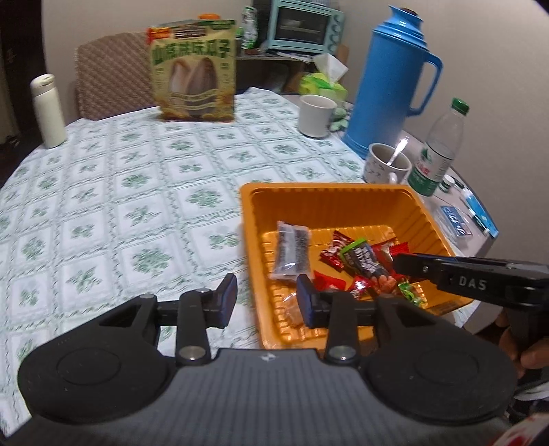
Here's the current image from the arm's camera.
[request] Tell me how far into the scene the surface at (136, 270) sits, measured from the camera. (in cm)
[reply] 28.5 centimetres
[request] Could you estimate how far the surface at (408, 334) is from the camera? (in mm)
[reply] 61 millimetres
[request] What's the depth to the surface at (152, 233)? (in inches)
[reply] 13.0 inches
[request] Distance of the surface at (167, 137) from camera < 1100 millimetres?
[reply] Yes
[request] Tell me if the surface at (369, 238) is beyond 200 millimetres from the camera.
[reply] Yes
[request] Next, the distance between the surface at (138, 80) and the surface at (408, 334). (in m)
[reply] 1.319 metres
